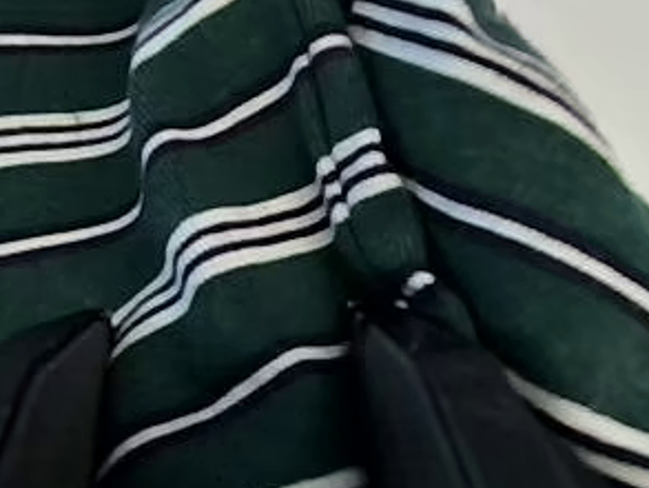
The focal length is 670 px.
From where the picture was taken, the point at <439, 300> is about 9 centimeters away.
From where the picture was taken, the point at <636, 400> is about 8 centimeters away.
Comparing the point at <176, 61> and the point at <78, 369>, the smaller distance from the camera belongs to the point at <78, 369>.
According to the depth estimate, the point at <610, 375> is 8 centimeters from the camera.
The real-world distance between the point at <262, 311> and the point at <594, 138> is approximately 5 centimeters.
